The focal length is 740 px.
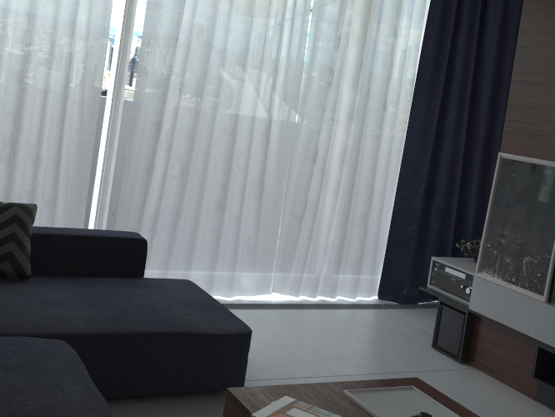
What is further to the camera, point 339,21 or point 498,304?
point 339,21

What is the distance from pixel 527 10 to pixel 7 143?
2968mm

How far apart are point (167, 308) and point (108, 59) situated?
1737 mm

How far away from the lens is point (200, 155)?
4580 millimetres

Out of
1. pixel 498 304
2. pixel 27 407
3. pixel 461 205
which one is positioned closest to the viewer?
pixel 27 407

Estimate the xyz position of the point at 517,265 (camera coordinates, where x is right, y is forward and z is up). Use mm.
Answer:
(1260, 3941, -295)

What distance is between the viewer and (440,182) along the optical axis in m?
5.45

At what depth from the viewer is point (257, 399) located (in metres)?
2.46

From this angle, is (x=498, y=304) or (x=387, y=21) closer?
(x=498, y=304)

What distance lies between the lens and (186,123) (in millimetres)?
4494

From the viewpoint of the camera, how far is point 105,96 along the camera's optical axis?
4.37m

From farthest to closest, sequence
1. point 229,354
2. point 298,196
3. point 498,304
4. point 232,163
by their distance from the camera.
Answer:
point 298,196 > point 232,163 > point 498,304 > point 229,354

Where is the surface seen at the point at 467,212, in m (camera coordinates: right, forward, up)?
(1.44, 5.61, -0.02)

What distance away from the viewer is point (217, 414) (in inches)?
123

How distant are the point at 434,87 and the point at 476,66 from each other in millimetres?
450

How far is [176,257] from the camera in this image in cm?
465

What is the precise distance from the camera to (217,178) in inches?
184

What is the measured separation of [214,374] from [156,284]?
2.22ft

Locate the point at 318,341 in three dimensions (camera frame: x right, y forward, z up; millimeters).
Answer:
(233, 4274, -743)

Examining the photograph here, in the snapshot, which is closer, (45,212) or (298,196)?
(45,212)

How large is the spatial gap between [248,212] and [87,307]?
5.91ft

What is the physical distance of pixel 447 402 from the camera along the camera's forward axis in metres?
2.69

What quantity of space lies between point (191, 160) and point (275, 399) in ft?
7.50
